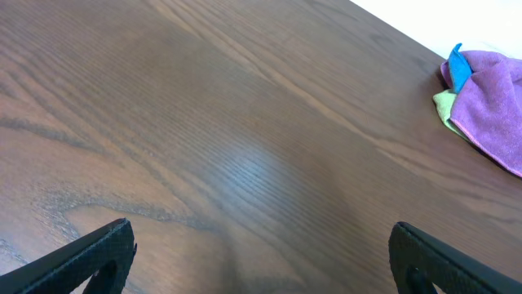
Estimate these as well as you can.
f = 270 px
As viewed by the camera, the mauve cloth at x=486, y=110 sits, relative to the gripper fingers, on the right.
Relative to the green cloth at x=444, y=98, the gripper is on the left.
